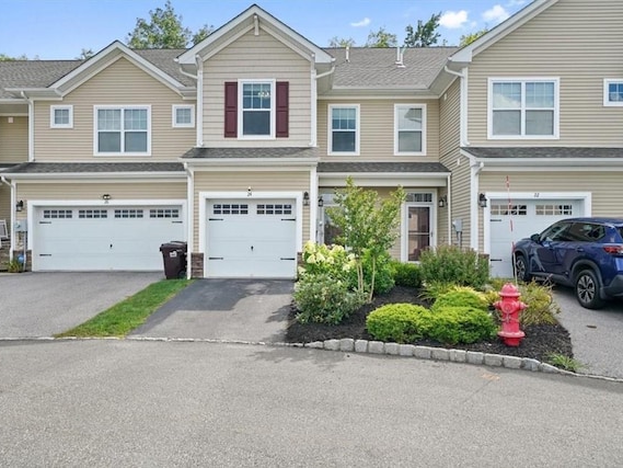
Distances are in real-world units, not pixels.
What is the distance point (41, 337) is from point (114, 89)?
34.5 feet

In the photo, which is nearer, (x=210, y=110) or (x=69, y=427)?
(x=69, y=427)

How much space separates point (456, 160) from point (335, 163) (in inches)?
151

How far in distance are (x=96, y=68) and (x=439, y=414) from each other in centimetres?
1546

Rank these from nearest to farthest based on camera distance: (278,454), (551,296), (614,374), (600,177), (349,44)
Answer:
(278,454) → (614,374) → (551,296) → (600,177) → (349,44)

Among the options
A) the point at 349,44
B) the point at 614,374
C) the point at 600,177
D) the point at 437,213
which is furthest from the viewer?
the point at 349,44

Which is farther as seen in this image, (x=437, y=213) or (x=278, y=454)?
(x=437, y=213)

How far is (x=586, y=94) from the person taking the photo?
1291cm

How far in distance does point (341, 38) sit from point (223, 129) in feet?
93.6

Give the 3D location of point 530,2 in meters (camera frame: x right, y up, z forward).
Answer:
(6.30, 6.65, 12.86)

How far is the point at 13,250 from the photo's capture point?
14.3m

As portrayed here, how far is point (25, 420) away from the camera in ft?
13.7

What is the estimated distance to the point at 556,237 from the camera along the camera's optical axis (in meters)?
9.79

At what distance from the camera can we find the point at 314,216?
12.6 m

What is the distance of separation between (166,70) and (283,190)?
8351 mm

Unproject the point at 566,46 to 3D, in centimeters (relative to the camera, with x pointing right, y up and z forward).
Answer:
(740, 543, 1298)

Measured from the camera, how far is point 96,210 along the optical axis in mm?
14525

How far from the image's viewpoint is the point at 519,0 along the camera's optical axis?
1456 cm

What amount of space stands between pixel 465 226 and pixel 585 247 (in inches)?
159

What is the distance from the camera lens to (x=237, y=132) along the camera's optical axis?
13169 mm

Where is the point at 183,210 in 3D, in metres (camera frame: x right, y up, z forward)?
(-4.17, 0.75, 14.46)

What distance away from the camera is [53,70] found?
18.1 meters

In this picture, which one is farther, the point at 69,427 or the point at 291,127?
the point at 291,127
